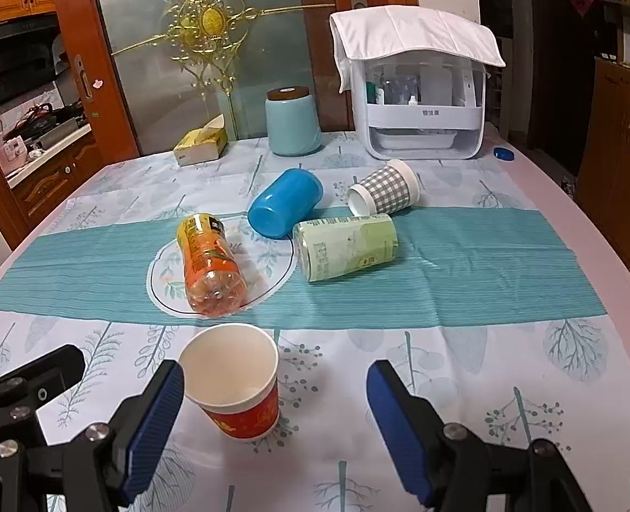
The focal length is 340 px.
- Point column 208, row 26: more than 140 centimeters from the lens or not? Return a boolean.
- false
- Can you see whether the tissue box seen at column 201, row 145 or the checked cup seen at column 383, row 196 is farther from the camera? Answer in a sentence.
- The tissue box is farther.
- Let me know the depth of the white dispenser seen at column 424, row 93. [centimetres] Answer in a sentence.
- It's 56.3 centimeters away.
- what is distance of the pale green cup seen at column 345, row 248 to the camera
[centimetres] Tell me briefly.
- Depth: 34.2 centimeters.
